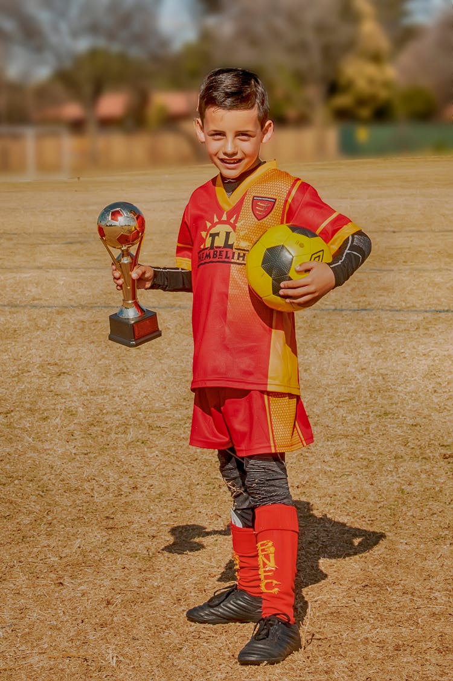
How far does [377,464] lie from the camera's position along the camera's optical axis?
212 inches

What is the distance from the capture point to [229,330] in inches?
132

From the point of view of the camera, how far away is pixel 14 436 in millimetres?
6020

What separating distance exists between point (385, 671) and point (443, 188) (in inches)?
630

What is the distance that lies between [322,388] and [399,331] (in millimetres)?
1768

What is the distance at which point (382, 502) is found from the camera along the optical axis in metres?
4.89

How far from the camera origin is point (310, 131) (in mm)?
24203

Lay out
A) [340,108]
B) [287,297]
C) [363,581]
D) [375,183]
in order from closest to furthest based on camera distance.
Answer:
1. [287,297]
2. [363,581]
3. [375,183]
4. [340,108]

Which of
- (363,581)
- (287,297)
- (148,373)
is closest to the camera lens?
(287,297)

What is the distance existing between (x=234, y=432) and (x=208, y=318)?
449 millimetres

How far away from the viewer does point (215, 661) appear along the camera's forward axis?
342cm

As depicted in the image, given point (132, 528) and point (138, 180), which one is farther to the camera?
point (138, 180)

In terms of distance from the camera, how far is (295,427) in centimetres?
347

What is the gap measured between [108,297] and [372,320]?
2.92m

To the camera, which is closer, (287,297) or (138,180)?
(287,297)

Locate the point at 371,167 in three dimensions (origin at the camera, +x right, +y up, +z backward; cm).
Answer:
(395, 471, -2417)

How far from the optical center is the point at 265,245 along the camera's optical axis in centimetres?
319

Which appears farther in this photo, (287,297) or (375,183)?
(375,183)

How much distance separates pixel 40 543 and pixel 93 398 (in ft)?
7.37

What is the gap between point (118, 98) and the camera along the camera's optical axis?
23.2 m

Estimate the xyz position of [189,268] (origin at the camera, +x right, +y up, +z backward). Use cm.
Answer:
(-15, 30, -367)

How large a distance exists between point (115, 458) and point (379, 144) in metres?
21.5

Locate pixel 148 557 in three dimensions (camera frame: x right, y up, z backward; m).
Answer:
(-0.38, -1.06, -4.31)
